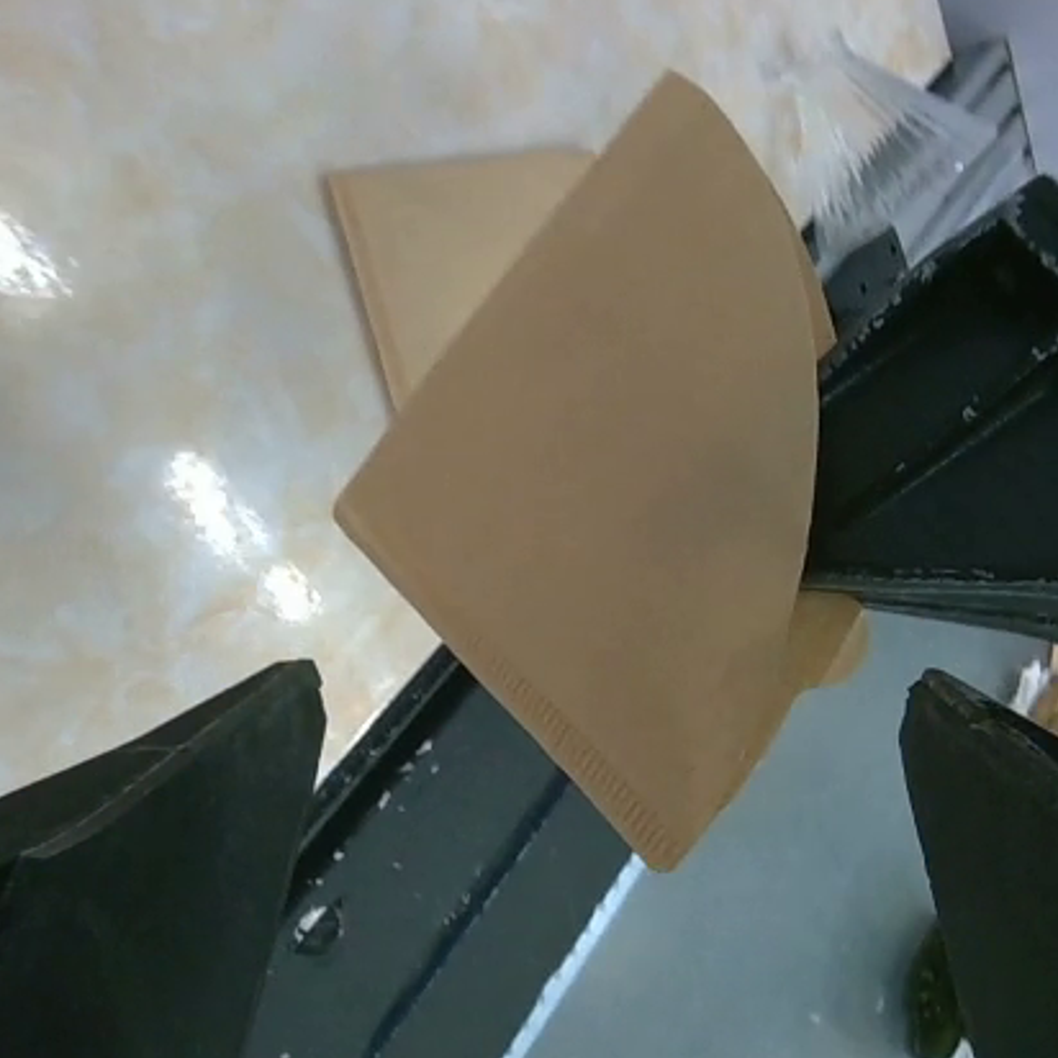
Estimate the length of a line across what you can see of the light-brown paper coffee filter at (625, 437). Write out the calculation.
Actual size: about 7.6 cm
Edges: (473, 318), (798, 573)
Size in pixels = sqrt((798 - 473)^2 + (573 - 318)^2) = 413 px
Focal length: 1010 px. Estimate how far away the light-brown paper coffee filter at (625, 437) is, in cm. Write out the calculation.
Distance = focal length * actual size / size in pixels = 1010 * 7.6 / 413 = 18.6 cm
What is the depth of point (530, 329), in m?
0.18
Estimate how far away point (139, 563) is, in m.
0.27
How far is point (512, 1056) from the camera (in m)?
0.38
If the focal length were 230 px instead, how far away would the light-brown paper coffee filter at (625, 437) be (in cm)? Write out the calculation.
Distance = focal length * actual size / size in pixels = 230 * 7.6 / 413 = 4.2 cm
